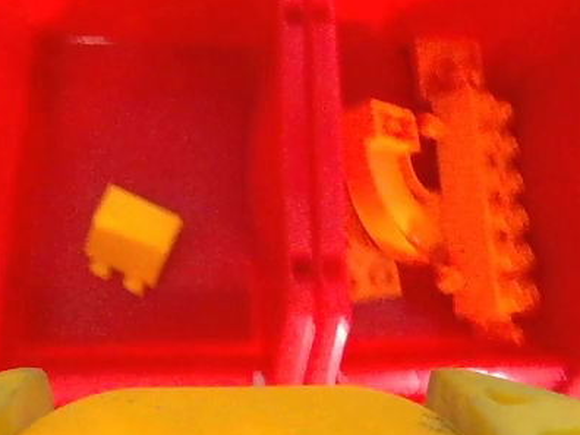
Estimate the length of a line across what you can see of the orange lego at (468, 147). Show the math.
Physical size ≈ 13.4 cm
Opposite edges: (453, 39), (494, 334)
Size in pixels = √((494 − 453)² + (334 − 39)²) = 298 px
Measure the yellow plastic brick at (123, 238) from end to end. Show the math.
Physical size ≈ 3.2 cm
Opposite edges: (92, 224), (165, 258)
Size in pixels = √((165 − 92)² + (258 − 224)²) = 81 px
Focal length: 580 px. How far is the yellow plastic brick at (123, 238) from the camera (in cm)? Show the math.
Depth = focal length × physical size ÷ size in pixels = 580 × 3.2 ÷ 81 = 22.9 cm
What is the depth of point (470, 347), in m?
0.23
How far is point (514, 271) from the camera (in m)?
0.23
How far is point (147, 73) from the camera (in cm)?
27.0
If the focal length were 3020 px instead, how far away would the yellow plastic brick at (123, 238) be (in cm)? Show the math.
Depth = focal length × physical size ÷ size in pixels = 3020 × 3.2 ÷ 81 = 119.3 cm
